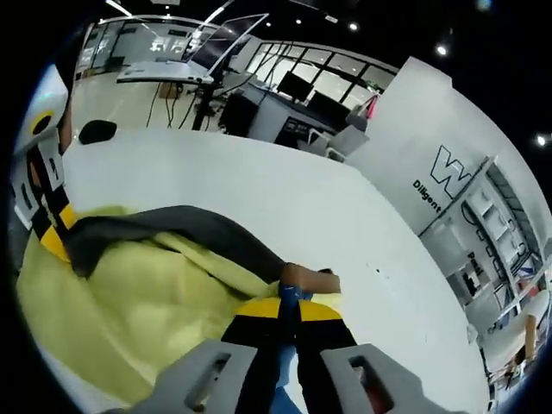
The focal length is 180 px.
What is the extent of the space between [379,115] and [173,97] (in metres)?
3.555

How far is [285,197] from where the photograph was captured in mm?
361

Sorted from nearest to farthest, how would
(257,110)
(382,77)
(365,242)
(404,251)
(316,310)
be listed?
(316,310) < (365,242) < (404,251) < (257,110) < (382,77)

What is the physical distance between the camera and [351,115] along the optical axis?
6.817 ft

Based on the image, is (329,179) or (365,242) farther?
(329,179)

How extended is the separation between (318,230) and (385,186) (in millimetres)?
2371

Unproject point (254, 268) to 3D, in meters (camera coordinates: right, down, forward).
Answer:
(-0.036, 0.059, 0.197)

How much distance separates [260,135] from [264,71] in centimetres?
403.2

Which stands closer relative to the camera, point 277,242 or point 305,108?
point 277,242

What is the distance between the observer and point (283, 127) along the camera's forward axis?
6.082 feet

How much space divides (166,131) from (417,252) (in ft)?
3.022

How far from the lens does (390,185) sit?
2.210m

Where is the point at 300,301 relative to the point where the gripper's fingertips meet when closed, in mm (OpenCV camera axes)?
(-3, -6, -31)

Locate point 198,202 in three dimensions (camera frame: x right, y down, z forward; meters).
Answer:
(-0.125, -0.020, 0.237)

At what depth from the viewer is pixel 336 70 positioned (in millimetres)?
2945

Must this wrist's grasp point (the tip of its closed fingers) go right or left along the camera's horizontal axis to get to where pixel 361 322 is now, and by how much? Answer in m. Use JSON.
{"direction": "right", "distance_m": 0.102}

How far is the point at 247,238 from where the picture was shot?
204 mm

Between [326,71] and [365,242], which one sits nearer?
[365,242]

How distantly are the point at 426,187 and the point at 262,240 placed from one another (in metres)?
2.518

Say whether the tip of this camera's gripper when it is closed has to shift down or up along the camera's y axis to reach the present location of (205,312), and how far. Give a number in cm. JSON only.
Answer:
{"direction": "down", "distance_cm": 3.5}

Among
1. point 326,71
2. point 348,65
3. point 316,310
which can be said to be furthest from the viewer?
point 326,71

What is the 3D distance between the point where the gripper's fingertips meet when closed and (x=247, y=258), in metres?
0.089

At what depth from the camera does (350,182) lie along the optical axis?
0.686 m

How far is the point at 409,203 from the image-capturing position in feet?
6.772

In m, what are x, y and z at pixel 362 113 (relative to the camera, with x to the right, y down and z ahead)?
(1.013, -1.375, 2.003)

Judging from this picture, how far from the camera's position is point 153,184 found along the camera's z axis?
0.212m

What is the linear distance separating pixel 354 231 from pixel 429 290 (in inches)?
14.79
